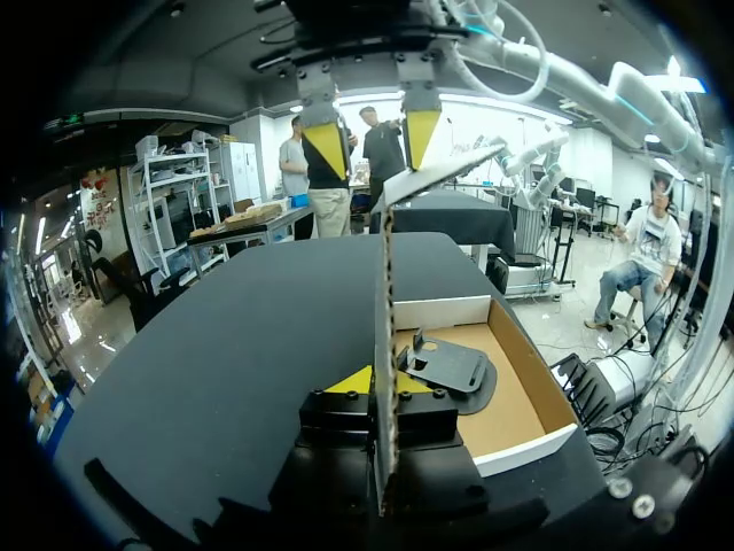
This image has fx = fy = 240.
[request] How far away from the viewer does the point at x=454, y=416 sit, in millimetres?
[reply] about 72 millimetres
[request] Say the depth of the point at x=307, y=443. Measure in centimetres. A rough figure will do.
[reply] about 6 centimetres
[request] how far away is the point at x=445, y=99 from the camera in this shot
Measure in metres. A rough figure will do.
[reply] about 3.43 metres
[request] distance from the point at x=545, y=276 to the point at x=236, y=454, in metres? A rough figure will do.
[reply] about 1.97 metres
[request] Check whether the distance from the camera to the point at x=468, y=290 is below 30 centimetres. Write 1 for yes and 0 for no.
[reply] 0
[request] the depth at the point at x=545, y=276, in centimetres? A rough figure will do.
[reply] about 152 centimetres
